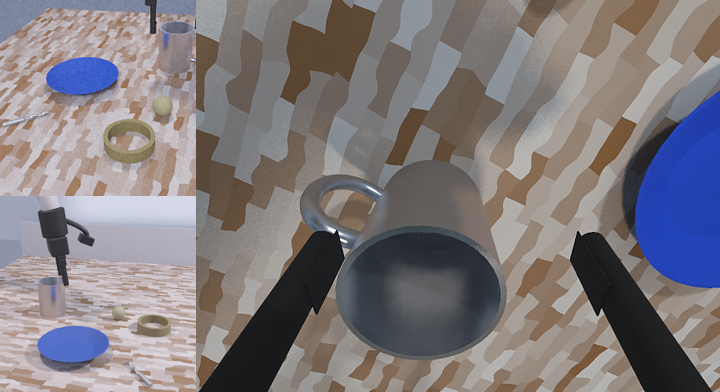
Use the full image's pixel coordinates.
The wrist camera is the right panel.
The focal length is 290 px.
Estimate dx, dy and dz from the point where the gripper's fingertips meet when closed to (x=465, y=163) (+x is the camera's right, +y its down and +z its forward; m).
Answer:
(0.006, -0.045, 0.100)

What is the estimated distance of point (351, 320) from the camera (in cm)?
14.1

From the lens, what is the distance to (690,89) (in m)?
0.204

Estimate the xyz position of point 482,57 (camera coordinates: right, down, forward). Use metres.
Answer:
(0.016, -0.091, 0.191)

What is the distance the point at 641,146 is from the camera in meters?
0.218

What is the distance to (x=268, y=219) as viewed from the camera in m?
0.229

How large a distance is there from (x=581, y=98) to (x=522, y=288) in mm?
168

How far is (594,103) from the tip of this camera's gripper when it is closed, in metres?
0.156

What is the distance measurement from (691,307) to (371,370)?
32.7 centimetres

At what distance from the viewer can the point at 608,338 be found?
0.970ft

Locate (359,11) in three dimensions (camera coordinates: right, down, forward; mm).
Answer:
(-61, -114, 178)

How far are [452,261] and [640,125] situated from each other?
17.2 cm

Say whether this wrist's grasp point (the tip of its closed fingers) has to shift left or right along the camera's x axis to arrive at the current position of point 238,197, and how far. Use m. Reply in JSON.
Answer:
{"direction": "left", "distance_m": 0.167}

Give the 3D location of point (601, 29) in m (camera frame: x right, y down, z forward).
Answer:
(0.092, -0.108, 0.187)

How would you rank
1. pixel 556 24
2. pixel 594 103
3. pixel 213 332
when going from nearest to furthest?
1. pixel 556 24
2. pixel 594 103
3. pixel 213 332

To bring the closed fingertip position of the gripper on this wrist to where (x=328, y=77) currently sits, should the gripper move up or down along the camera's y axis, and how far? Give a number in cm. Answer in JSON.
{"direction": "up", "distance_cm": 9.9}

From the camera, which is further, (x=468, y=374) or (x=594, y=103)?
(x=468, y=374)

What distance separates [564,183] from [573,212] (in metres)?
0.028

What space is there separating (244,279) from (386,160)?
167 mm

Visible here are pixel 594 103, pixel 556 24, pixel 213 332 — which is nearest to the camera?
pixel 556 24

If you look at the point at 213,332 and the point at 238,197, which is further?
the point at 213,332

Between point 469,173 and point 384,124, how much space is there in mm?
72

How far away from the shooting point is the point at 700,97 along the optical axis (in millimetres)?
206

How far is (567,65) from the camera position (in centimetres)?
19.4

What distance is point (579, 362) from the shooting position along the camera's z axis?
1.007ft

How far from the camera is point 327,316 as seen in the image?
269 millimetres
